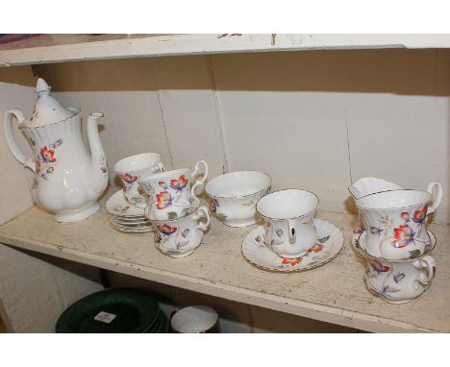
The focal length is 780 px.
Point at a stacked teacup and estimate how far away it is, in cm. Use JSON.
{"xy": [397, 240], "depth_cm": 95.4}
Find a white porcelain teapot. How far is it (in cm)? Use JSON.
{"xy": [60, 157], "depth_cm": 121.1}
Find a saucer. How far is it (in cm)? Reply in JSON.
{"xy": [298, 263], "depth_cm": 104.7}
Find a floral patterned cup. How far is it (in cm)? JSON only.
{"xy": [398, 221], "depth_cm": 94.8}
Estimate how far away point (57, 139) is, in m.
1.200
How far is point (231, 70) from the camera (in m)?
1.155
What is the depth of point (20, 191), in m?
1.320
